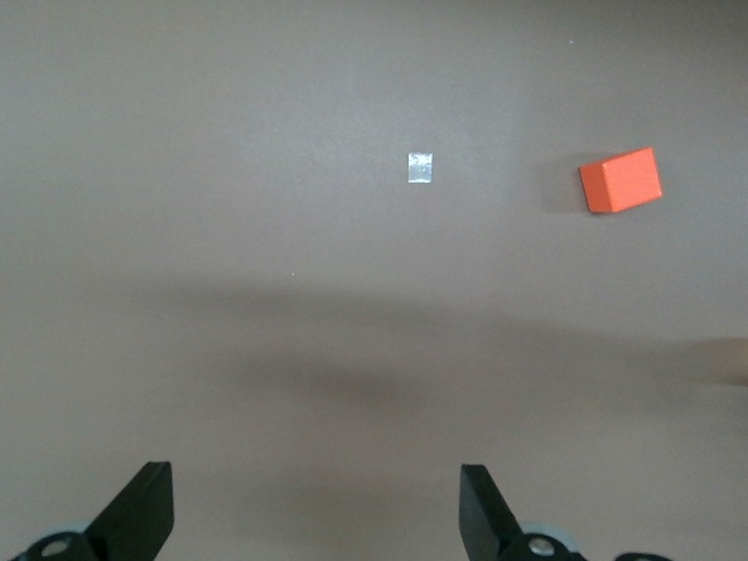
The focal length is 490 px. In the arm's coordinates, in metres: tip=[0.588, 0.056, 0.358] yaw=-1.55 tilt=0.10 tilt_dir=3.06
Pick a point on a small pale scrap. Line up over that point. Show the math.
Small pale scrap: at (418, 159)
Going straight down, the gripper lands at: (342, 284)
Offset right in the picture ≈ 0.082 m
Offset up in the picture ≈ 0.128 m
Picture right, in the arm's axes = (cos(yaw), sin(yaw)) = (cos(-1.55), sin(-1.55)) = (0.021, -1.000)
Picture up, in the arm's axes = (-sin(yaw), cos(yaw)) = (1.000, 0.021)
Move = offset right × picture right + offset up × picture up = 0.082 × (0.021, -1.000) + 0.128 × (1.000, 0.021) = (0.130, -0.079) m
Target = tip + move = (0.588, 0.056) + (0.130, -0.079) = (0.718, -0.023) m
Distance to move = √(0.130² + (-0.079)²) = 0.152 m
Lined up before moving (within 0.02 m)? 0.152 ≥ 0.02, so no
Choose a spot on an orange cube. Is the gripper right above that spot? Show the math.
Orange cube: at (619, 183)
Going straight down, the gripper lands at: (342, 284)
Offset right in the picture ≈ 0.266 m
Offset up in the picture ≈ 0.099 m
Picture right, in the arm's axes = (cos(yaw), sin(yaw)) = (cos(-1.55), sin(-1.55)) = (0.021, -1.000)
Picture up, in the arm's axes = (-sin(yaw), cos(yaw)) = (1.000, 0.021)
Move = offset right × picture right + offset up × picture up = 0.266 × (0.021, -1.000) + 0.099 × (1.000, 0.021) = (0.105, -0.264) m
Target = tip + move = (0.588, 0.056) + (0.105, -0.264) = (0.693, -0.208) m
Distance to move = √(0.105² + (-0.264)²) = 0.284 m
Lined up (within 0.02 m)? 0.284 ≥ 0.02, so no
